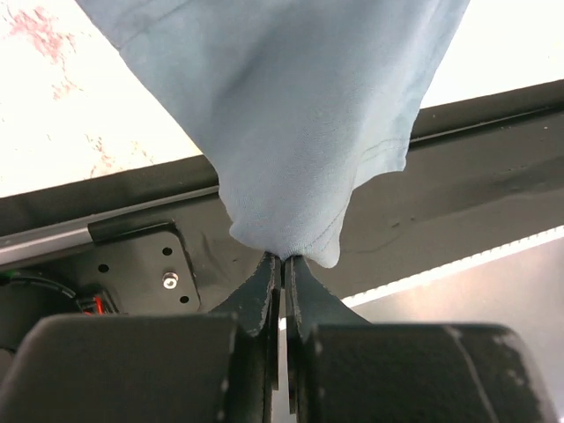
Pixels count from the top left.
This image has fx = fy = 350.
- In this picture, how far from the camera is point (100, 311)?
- ~23 centimeters
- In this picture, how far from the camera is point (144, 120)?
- ~20 centimeters
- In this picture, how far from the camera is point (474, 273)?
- ~33 centimeters
